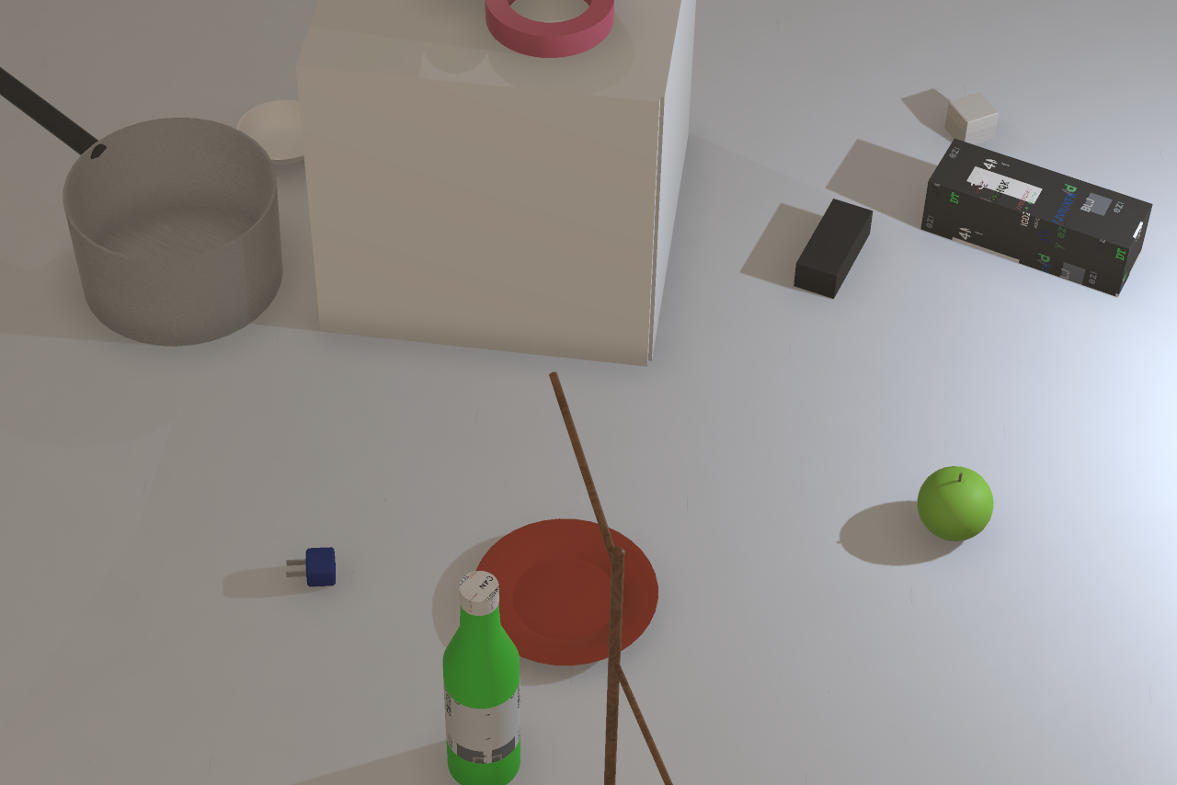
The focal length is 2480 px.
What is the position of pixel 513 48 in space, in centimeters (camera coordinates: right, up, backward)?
(-6.5, 29.8, -214.0)

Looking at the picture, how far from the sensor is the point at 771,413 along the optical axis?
230.1 centimetres

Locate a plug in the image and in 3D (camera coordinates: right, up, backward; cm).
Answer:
[316,567], at (-23.4, -15.1, -213.6)

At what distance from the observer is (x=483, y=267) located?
7.455 ft

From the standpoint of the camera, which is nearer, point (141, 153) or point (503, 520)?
point (503, 520)

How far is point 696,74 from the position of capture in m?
2.629

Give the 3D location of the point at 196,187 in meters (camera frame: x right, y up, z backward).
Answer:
(-0.389, 0.203, -2.457)

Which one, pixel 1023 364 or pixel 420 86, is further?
pixel 1023 364

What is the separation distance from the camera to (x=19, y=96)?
7.847 feet

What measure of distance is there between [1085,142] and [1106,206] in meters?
0.182

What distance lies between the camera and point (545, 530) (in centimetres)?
218.4

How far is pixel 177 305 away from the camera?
2.307 metres

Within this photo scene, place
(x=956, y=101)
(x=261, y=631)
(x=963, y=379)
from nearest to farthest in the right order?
(x=261, y=631) < (x=963, y=379) < (x=956, y=101)

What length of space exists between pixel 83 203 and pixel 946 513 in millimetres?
877

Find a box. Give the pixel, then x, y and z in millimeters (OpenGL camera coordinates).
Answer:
[1035, 217], at (432, 169, -2390)

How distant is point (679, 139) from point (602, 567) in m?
0.476

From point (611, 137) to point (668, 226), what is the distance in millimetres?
250

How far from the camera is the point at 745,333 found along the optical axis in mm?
2371

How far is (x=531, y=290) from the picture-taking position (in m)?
2.286
